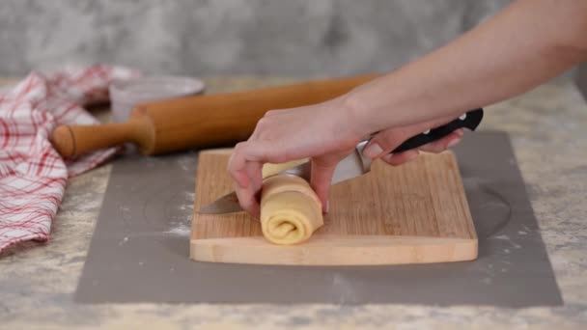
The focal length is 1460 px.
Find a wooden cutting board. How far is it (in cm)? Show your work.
Position in the image: (352, 219)
Endpoints: (192, 225), (470, 215)
Size in pixels = √((470 − 192)² + (225 − 215)²) = 278 px
Physical size ≈ 31.0 cm
Distance = focal length × physical size / size in pixels = 1460 × 31.0 / 278 = 162.8 cm
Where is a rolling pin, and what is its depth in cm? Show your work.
Position in the image: (196, 119)
Endpoints: (57, 148), (376, 75)
Size in pixels = √((376 − 57)² + (148 − 75)²) = 327 px
Physical size ≈ 42.7 cm
Distance = focal length × physical size / size in pixels = 1460 × 42.7 / 327 = 190.6 cm
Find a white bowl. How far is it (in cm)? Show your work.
Position in the image: (149, 92)
Endpoints: (110, 100), (202, 81)
Size in pixels = √((202 − 110)² + (100 − 81)²) = 94 px
Physical size ≈ 13.0 cm
Distance = focal length × physical size / size in pixels = 1460 × 13.0 / 94 = 201.9 cm
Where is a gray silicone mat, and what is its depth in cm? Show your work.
Position in the image: (168, 267)
Endpoints: (91, 248), (543, 248)
Size in pixels = 543 − 91 = 452 px
Physical size ≈ 48.7 cm
Distance = focal length × physical size / size in pixels = 1460 × 48.7 / 452 = 157.3 cm
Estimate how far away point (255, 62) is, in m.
2.29
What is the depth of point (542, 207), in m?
1.73
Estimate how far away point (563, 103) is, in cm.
215.2
